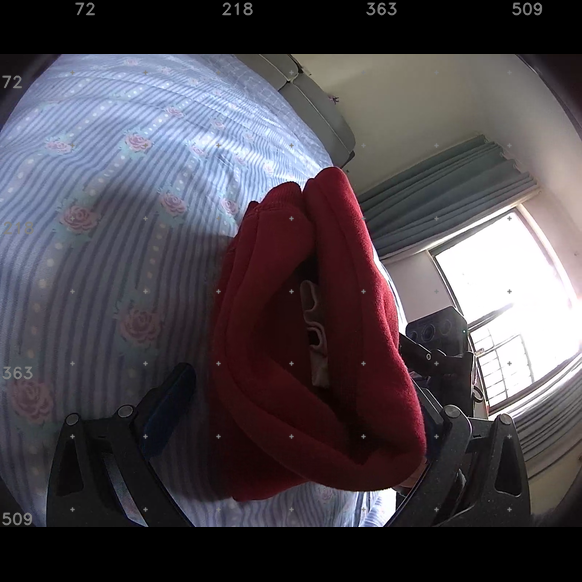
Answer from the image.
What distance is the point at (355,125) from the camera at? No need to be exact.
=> Around 1.62 meters.
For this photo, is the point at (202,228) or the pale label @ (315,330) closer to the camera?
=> The pale label @ (315,330).
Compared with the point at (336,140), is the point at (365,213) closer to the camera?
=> Nope.
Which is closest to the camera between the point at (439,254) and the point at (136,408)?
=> The point at (136,408).
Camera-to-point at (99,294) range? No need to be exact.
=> Around 0.07 meters.
